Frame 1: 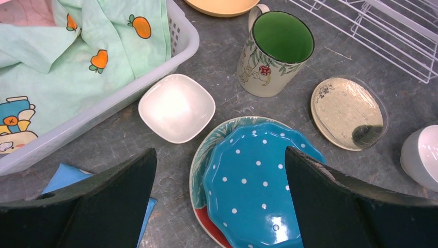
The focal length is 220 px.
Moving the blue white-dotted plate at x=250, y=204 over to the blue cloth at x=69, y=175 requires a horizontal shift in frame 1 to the left.
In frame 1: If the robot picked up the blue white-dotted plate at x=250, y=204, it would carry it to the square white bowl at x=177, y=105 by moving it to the left in the frame.
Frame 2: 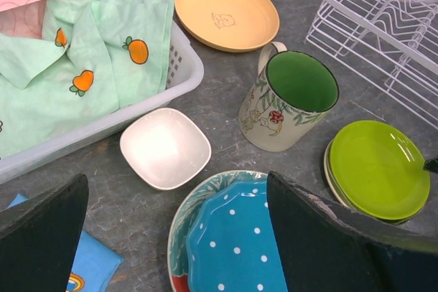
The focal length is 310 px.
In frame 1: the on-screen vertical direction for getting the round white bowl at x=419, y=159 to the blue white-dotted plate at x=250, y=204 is down
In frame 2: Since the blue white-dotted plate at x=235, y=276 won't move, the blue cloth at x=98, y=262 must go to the right in the image to meet it.
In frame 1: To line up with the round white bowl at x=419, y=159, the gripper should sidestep right.
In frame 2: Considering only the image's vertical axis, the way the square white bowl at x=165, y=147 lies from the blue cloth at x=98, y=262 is up.
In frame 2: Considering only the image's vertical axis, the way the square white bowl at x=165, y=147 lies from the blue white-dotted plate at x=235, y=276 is up.
